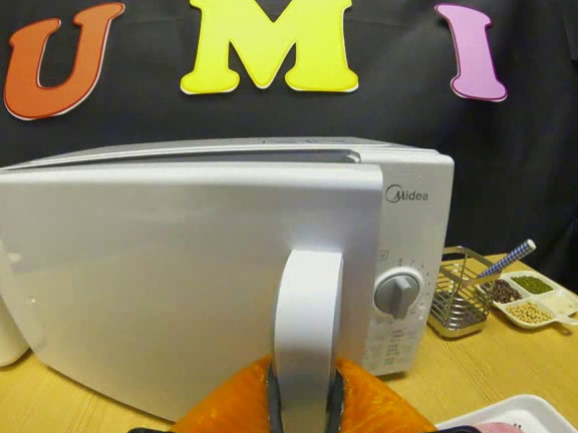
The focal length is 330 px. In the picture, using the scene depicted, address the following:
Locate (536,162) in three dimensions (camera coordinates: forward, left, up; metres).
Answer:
(0.596, -0.593, 0.151)

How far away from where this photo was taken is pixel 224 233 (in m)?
0.118

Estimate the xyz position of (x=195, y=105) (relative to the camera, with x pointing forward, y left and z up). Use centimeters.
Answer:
(55.4, 17.9, 23.6)

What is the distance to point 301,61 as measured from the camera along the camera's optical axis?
562 mm

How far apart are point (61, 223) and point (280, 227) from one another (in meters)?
0.111

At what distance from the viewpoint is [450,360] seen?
0.297m

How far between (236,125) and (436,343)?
20.51 inches

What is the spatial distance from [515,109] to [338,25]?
1.508 feet

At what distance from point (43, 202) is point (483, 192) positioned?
29.27 inches

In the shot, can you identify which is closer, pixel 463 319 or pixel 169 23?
pixel 463 319

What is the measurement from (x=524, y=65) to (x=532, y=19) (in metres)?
0.191

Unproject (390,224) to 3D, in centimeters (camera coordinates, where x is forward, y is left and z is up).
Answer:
(20.9, -6.9, -0.6)

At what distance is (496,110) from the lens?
581 millimetres

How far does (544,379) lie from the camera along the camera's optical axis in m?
0.225

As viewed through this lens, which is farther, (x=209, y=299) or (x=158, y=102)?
(x=158, y=102)

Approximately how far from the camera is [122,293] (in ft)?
0.448

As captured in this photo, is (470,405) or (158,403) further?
(470,405)

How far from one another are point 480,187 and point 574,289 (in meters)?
0.465

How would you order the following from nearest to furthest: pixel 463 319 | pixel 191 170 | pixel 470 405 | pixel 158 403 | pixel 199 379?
pixel 191 170 < pixel 199 379 < pixel 158 403 < pixel 470 405 < pixel 463 319

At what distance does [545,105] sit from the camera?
566mm

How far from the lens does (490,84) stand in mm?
570

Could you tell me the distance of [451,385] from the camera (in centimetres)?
25.7

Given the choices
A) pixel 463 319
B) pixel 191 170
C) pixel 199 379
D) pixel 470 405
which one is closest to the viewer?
pixel 191 170
